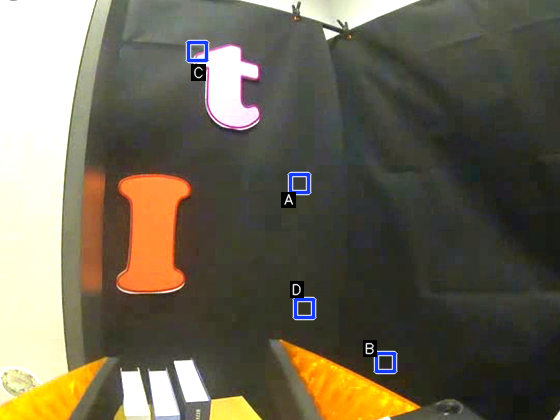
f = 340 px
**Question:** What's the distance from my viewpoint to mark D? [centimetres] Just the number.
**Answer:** 88.5

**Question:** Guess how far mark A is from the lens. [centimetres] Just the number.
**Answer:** 89.1

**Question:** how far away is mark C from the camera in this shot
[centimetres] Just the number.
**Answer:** 76.1

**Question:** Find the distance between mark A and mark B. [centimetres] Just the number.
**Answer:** 62.4

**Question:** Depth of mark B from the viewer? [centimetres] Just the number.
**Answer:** 81.1

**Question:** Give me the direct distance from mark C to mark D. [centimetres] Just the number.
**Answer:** 84.4

